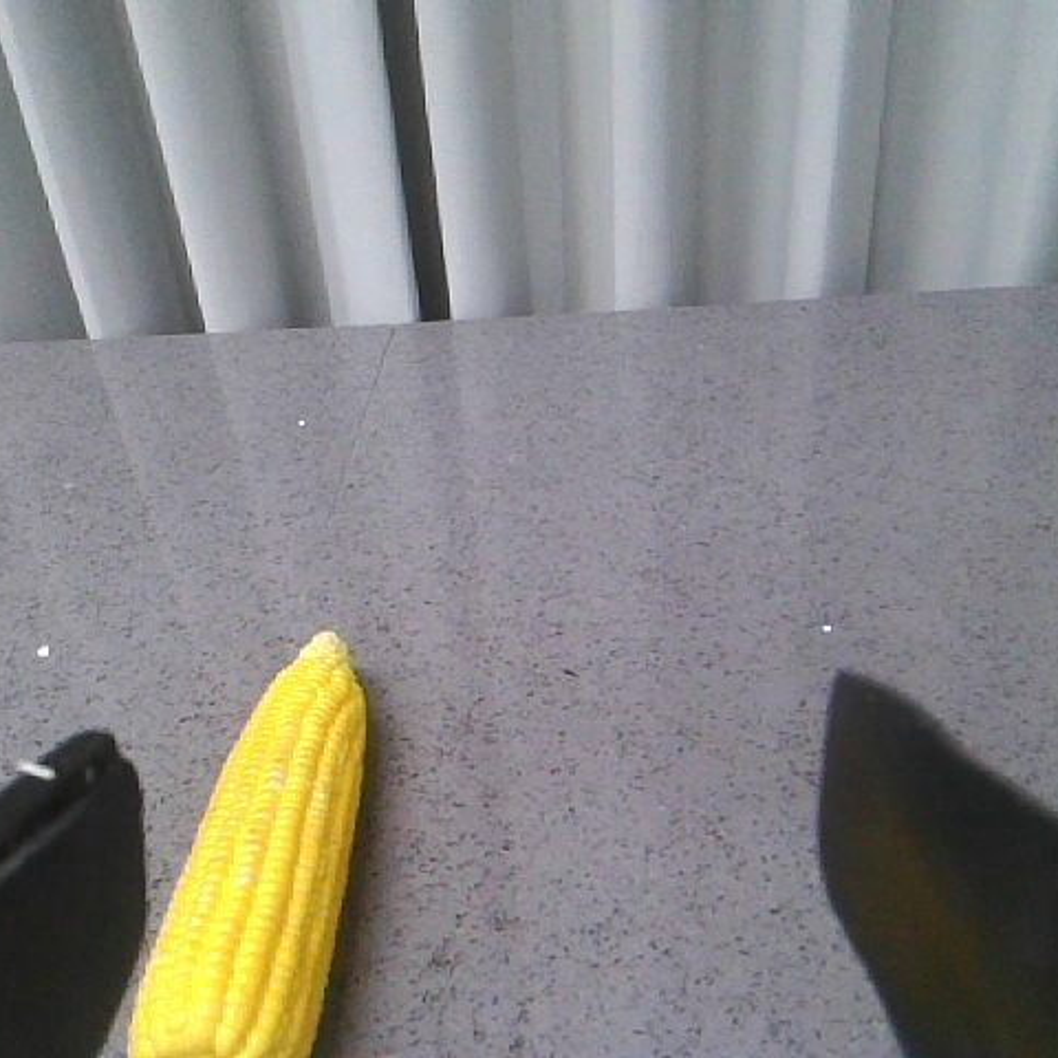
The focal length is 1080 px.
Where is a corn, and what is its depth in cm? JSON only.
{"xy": [241, 959], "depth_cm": 28.6}
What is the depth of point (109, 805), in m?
0.10
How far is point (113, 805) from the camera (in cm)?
10.6
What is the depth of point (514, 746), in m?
0.41
